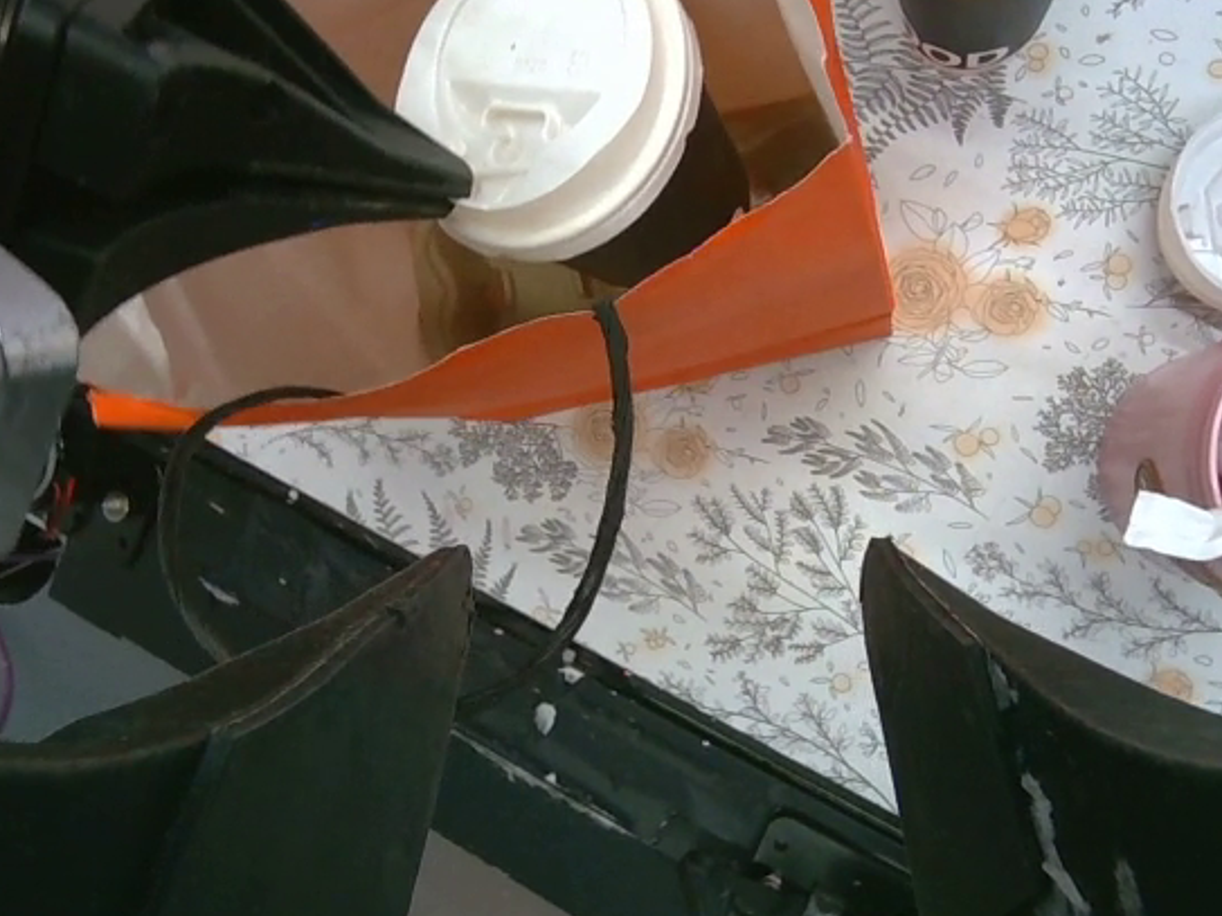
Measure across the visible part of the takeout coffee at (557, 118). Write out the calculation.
Actual span ≈ 6.9 cm
Edges: (462, 156), (701, 63)
Span in the image = √((701 − 462)² + (156 − 63)²) = 256 px
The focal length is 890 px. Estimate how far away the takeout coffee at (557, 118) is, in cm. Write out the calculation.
Depth = focal length × actual span / span in the image = 890 × 6.9 / 256 = 24.0 cm
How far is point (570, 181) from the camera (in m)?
0.225
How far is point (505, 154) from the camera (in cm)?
23.7
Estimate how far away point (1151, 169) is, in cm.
40.1
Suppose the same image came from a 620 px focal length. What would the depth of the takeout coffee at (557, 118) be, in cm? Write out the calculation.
Depth = focal length × actual span / span in the image = 620 × 6.9 / 256 = 16.7 cm
